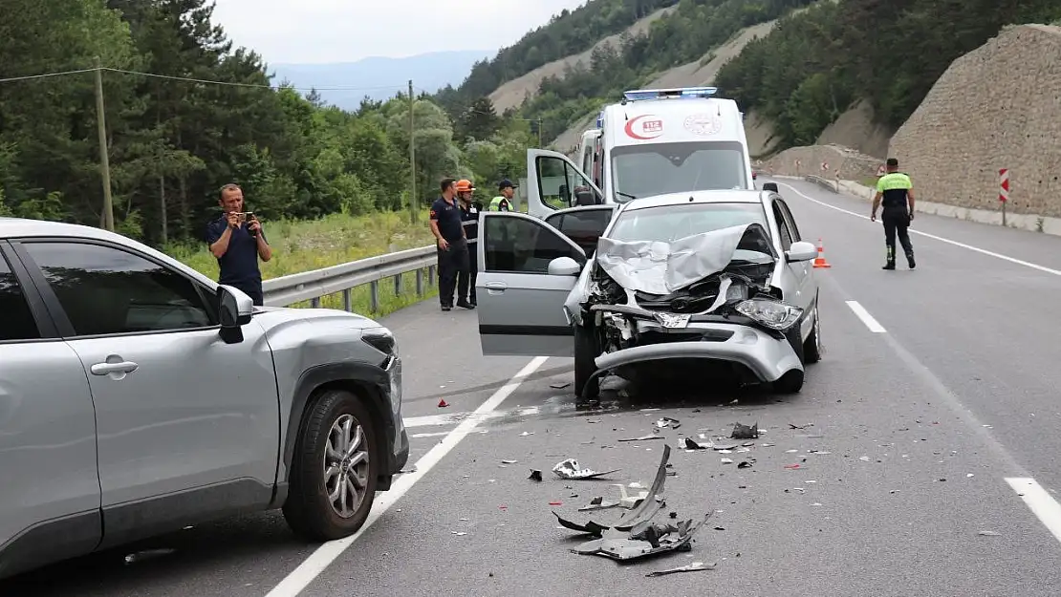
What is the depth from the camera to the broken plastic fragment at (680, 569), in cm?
543.4
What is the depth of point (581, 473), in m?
7.463
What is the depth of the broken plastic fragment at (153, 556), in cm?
592.2
